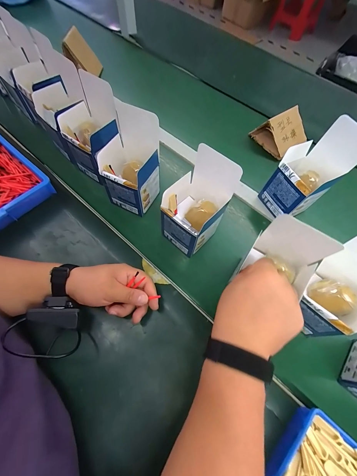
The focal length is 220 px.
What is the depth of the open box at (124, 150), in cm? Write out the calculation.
Edge pixels: (128, 104), (128, 211)
Physical size ≈ 21.6 cm
Apparent size = 211 - 104 = 107 px
Depth = focal length × physical size / apparent size = 220 × 21.6 / 107 = 44.4 cm
